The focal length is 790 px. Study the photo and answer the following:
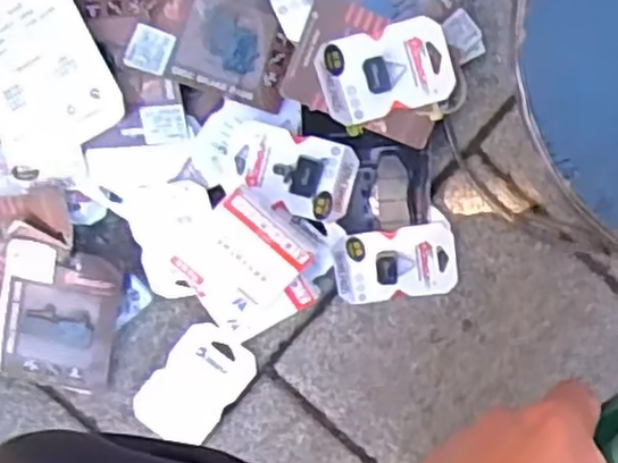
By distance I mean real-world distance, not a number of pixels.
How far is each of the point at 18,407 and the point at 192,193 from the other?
0.23 meters

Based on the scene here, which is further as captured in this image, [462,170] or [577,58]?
[462,170]

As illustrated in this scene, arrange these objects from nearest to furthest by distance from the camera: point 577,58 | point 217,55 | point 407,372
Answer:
point 577,58 < point 217,55 < point 407,372

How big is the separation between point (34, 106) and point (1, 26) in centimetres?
6.2

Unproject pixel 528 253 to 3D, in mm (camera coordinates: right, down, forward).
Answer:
(184, 19, 647)

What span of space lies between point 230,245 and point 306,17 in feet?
0.59

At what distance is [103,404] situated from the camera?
2.245 ft

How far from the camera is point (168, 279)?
66.7 cm

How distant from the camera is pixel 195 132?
24.27 inches

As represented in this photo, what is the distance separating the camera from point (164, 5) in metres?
0.59

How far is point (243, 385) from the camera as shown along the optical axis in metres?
0.67

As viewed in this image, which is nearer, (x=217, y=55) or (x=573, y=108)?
(x=573, y=108)

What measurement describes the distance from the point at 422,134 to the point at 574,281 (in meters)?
0.18

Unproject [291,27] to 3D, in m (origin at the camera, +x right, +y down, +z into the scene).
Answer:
(-0.012, -0.154, 0.603)

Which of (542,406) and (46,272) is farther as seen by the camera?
(46,272)

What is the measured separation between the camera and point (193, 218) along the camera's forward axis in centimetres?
64.4

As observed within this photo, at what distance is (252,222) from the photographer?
59.8 cm

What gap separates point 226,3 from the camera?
1.961 ft

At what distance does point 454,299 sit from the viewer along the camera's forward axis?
65.5cm

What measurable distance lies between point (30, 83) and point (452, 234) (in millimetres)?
335

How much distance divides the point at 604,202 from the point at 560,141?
3.7 centimetres

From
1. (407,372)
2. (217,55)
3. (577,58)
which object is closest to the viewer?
(577,58)

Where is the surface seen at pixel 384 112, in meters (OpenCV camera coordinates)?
(0.058, -0.091, 0.600)
